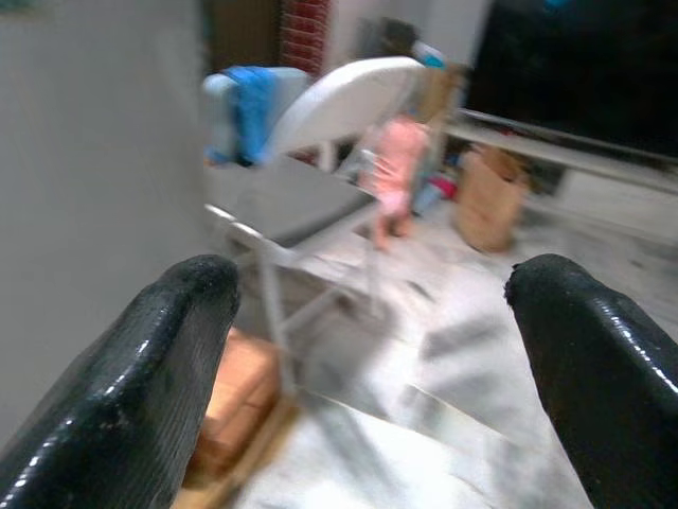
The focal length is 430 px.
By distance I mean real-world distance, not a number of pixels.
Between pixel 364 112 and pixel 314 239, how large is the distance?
0.906 ft

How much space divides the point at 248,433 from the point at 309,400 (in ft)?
0.634

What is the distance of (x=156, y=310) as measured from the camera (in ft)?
0.227

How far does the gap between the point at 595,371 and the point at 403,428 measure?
989 millimetres

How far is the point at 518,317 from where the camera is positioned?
3.89 inches

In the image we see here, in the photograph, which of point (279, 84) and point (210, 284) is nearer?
point (210, 284)

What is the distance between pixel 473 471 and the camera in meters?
0.914

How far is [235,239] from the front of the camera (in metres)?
0.880

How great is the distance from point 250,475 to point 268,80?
885 mm

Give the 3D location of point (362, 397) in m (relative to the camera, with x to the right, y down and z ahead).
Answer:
(0.057, 0.353, 1.035)

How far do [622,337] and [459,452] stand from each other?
3.300 ft

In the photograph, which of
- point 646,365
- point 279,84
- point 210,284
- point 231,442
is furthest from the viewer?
point 279,84

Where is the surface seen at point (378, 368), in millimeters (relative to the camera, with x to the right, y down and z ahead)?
(104, 307, 1119)

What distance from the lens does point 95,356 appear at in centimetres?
6.1

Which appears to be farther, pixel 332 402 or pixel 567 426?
pixel 332 402

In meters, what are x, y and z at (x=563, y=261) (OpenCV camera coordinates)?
(0.047, 0.002, 0.090)

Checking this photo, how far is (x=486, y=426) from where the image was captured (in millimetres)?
1012

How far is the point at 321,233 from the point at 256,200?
0.532 feet

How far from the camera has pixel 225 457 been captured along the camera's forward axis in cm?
79.7

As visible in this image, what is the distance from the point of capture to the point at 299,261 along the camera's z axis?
2.847 feet

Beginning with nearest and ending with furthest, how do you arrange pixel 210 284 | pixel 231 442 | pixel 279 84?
pixel 210 284, pixel 231 442, pixel 279 84

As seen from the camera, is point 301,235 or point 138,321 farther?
point 301,235

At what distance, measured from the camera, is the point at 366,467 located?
2.916 ft
